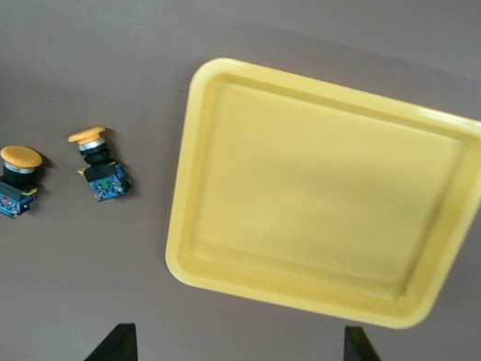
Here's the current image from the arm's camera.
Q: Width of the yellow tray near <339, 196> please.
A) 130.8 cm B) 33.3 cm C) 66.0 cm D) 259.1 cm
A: B
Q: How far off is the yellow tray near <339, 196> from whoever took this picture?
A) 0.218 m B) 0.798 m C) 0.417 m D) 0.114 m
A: C
